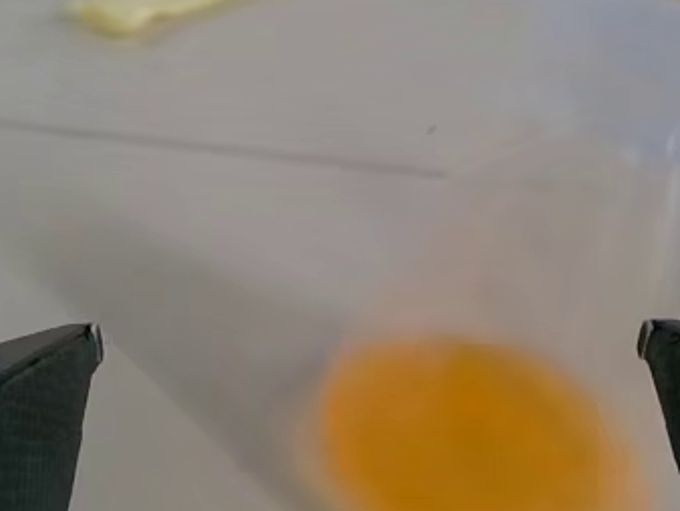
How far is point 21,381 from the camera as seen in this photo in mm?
76

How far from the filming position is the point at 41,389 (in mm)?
81

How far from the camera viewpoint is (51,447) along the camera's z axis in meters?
0.083

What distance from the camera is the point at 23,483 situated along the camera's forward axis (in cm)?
7.4

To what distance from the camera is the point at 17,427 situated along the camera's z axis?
74 millimetres

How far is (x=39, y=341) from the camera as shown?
9.1 centimetres

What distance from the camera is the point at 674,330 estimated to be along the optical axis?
0.096 meters
